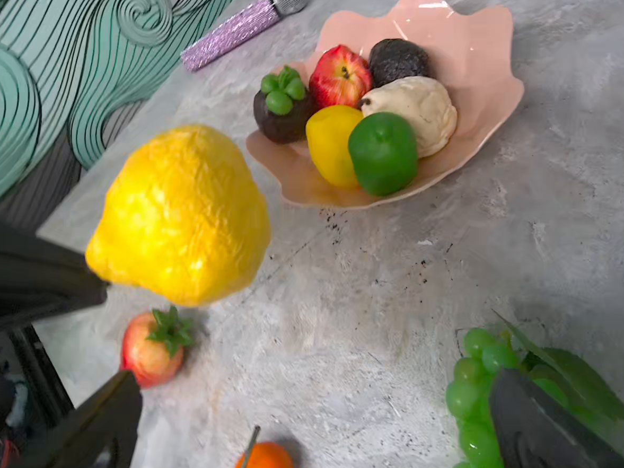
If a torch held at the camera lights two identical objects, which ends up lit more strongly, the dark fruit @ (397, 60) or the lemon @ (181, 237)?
the lemon
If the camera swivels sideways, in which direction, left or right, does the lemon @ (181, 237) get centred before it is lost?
left
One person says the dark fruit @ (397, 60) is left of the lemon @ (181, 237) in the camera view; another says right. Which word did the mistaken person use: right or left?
left
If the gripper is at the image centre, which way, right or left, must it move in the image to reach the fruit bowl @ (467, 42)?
right
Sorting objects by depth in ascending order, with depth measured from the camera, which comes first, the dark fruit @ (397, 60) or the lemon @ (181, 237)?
the lemon
